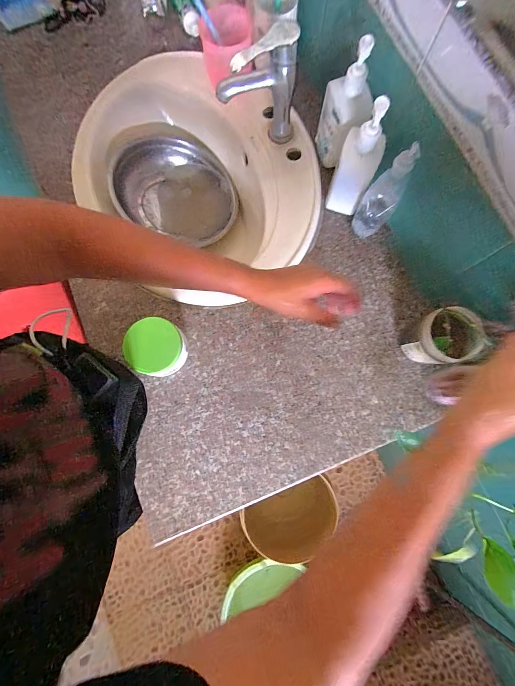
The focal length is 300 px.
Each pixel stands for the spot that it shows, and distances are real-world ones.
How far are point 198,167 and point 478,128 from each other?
21.68 inches

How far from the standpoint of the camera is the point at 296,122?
59.1 cm

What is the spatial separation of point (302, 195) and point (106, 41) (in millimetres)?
623

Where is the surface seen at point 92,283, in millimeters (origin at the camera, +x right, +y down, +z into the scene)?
(-304, -111, 552)

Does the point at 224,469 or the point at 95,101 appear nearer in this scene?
the point at 224,469

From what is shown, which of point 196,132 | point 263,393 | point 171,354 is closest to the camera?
point 171,354

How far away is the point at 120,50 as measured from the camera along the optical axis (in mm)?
722

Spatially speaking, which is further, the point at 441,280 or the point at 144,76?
the point at 144,76

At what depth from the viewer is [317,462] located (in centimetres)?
50.0

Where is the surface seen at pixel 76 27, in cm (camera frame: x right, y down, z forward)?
(-40.9, -71.5, 67.7)

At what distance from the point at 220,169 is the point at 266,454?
2.056 feet

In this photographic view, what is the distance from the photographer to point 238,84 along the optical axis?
0.471m

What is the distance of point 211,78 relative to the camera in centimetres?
60.2

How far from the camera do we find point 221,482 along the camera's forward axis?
497 mm

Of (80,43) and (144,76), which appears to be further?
(80,43)

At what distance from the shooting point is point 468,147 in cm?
36.5

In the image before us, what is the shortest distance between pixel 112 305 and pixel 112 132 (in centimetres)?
39.8

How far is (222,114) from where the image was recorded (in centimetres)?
62.9

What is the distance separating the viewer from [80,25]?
67.3 centimetres

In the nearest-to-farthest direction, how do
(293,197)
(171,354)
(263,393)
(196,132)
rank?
(171,354) < (263,393) < (293,197) < (196,132)

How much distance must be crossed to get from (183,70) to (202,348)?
0.571 meters

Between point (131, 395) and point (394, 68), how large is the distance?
586 millimetres

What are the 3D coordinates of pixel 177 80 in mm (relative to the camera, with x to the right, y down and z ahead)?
(-165, -540, 614)
